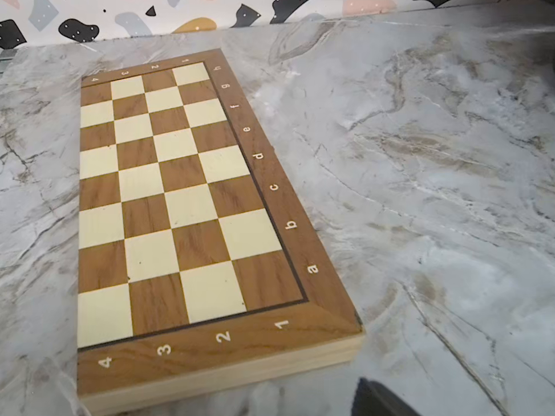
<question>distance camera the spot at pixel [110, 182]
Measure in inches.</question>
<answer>8.4 inches.</answer>
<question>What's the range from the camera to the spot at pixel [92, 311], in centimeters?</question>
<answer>16.3 centimeters.</answer>
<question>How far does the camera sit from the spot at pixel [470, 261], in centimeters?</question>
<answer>24.3 centimeters.</answer>
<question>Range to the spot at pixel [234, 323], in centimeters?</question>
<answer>17.1 centimeters.</answer>
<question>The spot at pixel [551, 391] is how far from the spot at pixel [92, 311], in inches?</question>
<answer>7.8 inches.</answer>
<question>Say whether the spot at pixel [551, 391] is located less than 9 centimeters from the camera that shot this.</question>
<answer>No.</answer>
